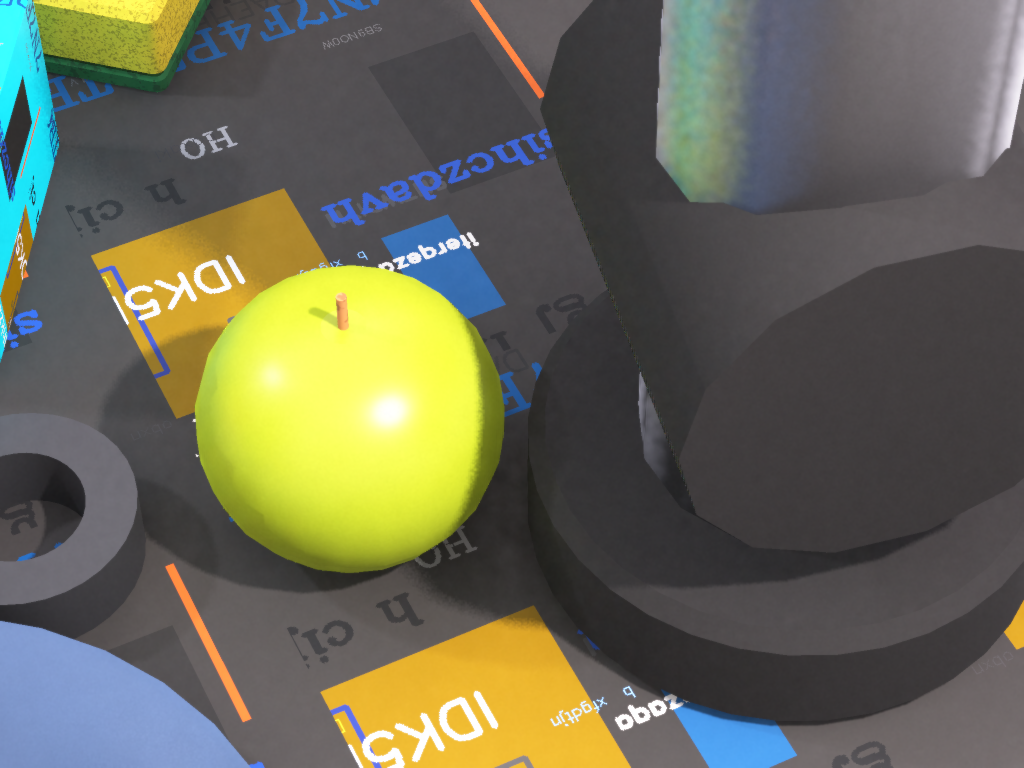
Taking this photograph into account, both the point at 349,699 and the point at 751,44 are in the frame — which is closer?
the point at 751,44

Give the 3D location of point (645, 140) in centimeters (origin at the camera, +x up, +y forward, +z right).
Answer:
(5.0, 56.3, 2.8)

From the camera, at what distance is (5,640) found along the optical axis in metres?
0.616

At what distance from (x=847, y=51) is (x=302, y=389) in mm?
167

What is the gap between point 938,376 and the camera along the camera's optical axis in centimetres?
54.9

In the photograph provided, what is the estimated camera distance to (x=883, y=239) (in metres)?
0.520

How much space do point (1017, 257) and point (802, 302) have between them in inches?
1.72

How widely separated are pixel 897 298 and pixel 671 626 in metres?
0.114

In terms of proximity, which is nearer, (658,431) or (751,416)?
(751,416)

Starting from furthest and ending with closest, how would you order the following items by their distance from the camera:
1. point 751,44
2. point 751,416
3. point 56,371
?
point 56,371 → point 751,416 → point 751,44

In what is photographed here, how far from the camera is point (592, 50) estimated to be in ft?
1.914

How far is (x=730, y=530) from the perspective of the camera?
0.571 meters

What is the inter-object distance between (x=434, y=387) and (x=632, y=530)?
0.056 meters

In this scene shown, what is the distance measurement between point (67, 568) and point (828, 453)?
0.607 ft

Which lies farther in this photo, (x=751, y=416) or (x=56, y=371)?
(x=56, y=371)

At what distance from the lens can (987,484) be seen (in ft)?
1.915

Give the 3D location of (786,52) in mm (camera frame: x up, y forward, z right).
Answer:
(61, 499, 50)

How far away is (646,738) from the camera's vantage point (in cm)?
62.4

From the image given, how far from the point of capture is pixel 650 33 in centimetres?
57.0

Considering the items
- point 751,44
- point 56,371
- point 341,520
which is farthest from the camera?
point 56,371

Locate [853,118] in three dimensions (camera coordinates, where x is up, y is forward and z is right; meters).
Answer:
(0.049, 0.507, 0.064)

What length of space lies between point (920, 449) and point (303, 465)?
0.451 ft

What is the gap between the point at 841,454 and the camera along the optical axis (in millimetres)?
560
